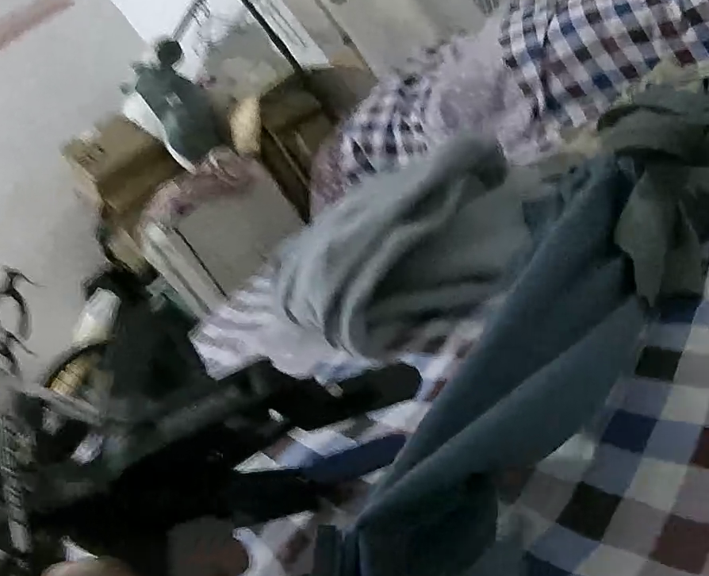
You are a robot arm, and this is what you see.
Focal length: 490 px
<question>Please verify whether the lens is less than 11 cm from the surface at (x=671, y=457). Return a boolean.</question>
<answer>False</answer>
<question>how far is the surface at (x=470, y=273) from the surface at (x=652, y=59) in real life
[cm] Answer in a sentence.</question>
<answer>Taking depth into account, the surface at (x=652, y=59) and the surface at (x=470, y=273) are 47.0 cm apart.</answer>
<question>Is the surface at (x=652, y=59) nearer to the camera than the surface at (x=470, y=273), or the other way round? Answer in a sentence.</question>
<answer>Between the surface at (x=652, y=59) and the surface at (x=470, y=273), the nearer to the camera turns out to be the surface at (x=470, y=273).</answer>
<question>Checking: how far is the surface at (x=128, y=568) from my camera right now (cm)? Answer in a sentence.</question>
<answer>The surface at (x=128, y=568) has a depth from the camera of 16.4 cm.</answer>
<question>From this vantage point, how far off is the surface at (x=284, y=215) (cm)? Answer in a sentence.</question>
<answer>In this image, the depth of the surface at (x=284, y=215) is roughly 154.7 cm.</answer>
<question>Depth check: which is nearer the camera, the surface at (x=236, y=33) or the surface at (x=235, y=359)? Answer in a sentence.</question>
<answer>When the surface at (x=236, y=33) and the surface at (x=235, y=359) are compared by distance to the camera, the closer is the surface at (x=235, y=359).</answer>
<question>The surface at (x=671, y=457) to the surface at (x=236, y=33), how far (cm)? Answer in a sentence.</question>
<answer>The real-world distance between the surface at (x=671, y=457) and the surface at (x=236, y=33) is approximately 191.3 cm.</answer>
